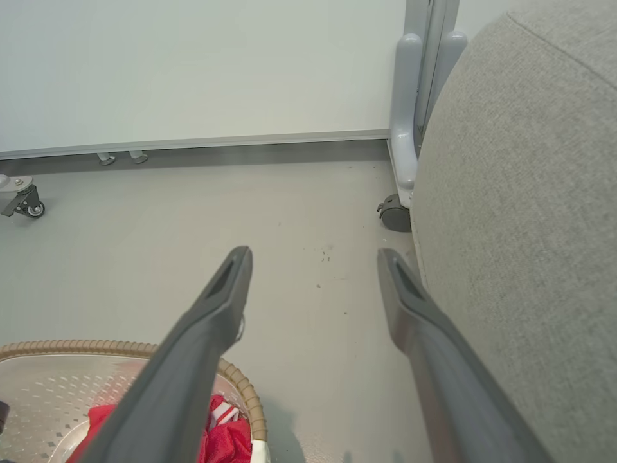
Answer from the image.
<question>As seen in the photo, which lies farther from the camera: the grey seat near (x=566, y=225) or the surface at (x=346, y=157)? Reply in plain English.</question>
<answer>From the camera's viewpoint, the farther of the grey seat near (x=566, y=225) and the surface at (x=346, y=157) is the surface at (x=346, y=157).</answer>
